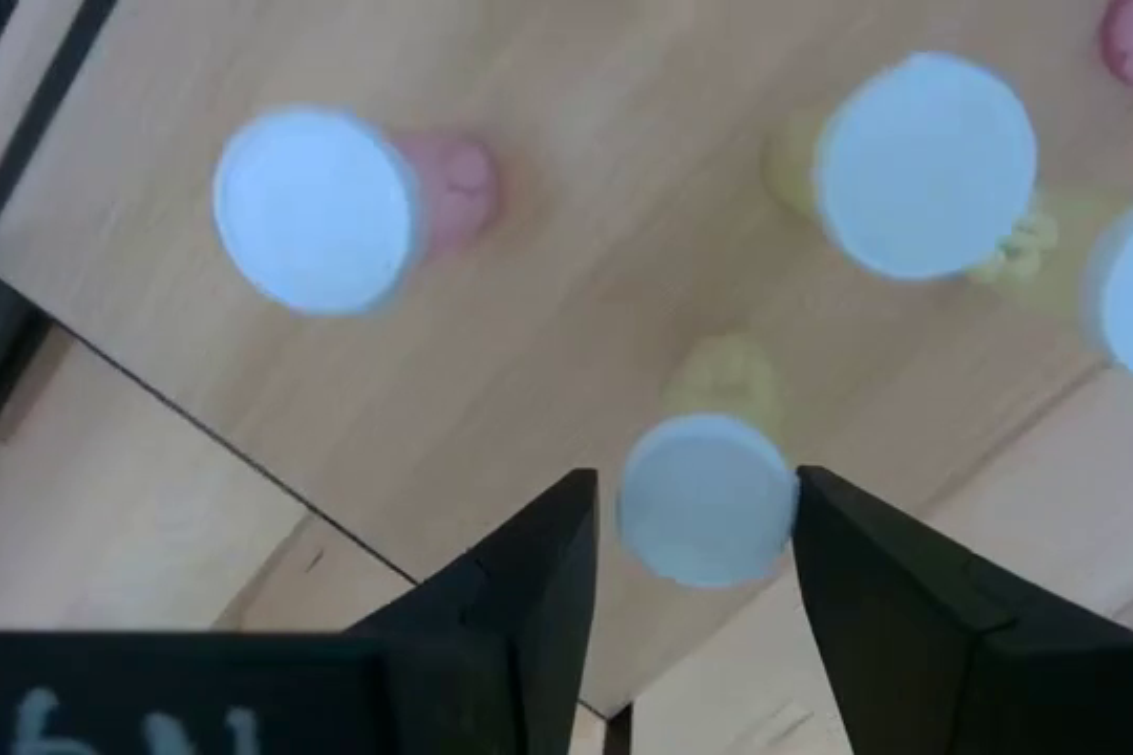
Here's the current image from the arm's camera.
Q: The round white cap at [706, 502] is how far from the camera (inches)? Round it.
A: 4 in
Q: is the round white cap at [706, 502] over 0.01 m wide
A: yes
